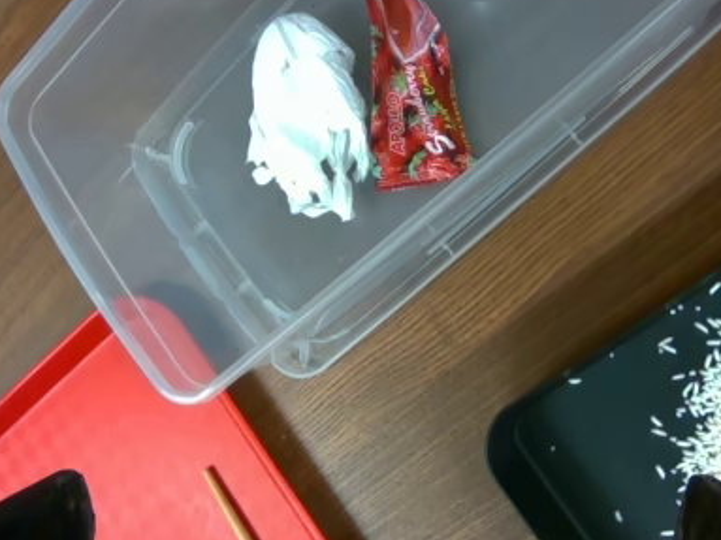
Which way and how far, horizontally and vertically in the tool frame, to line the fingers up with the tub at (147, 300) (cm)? left 11.2 cm, down 5.7 cm
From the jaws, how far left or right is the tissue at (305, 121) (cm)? left 4.3 cm
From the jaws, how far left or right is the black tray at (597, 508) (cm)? right 10.5 cm
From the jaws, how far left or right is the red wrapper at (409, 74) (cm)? right 1.1 cm
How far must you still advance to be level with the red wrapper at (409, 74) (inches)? 10.1 in
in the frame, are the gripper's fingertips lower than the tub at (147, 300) yes
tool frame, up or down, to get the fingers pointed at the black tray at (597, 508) down
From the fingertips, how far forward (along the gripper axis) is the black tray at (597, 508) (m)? 0.157 m
